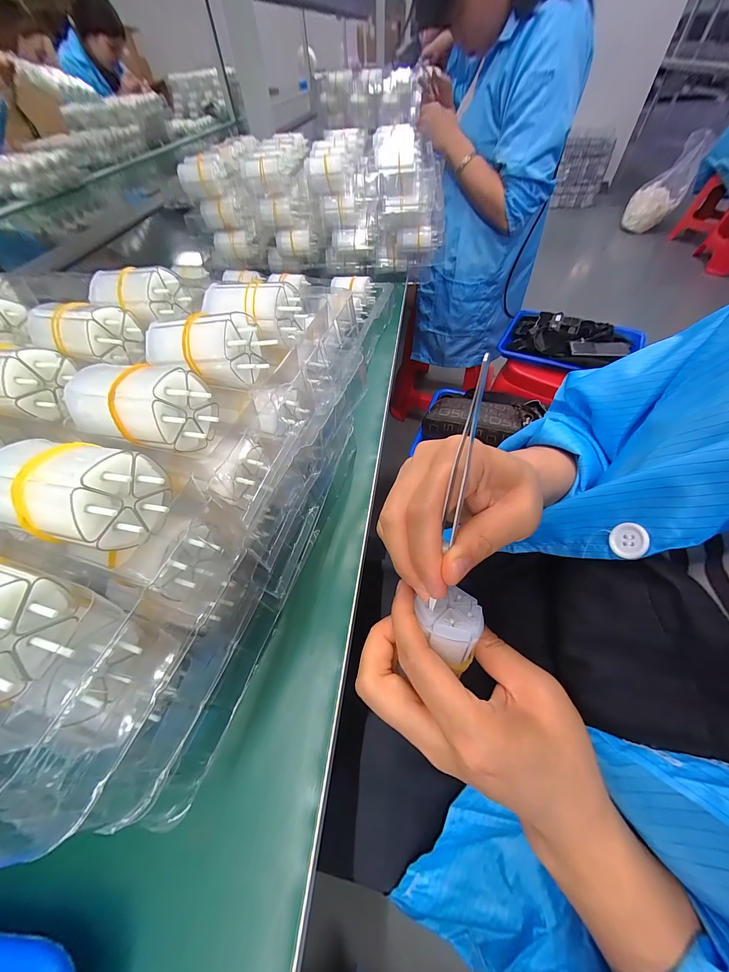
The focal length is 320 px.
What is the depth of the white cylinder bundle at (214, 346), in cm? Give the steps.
Edges: (146, 360), (268, 362)
True size ≈ 7.0 cm
Apparent size = sqrt((268 - 146)^2 + (362 - 360)^2) = 122 px
Depth = focal length * true size / apparent size = 320 * 7.0 / 122 = 18.4 cm
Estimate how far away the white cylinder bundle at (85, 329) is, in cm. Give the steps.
Edges: (26, 329), (144, 335)
True size ≈ 7.4 cm
Apparent size = sqrt((144 - 26)^2 + (335 - 329)^2) = 118 px
Depth = focal length * true size / apparent size = 320 * 7.4 / 118 = 20.1 cm
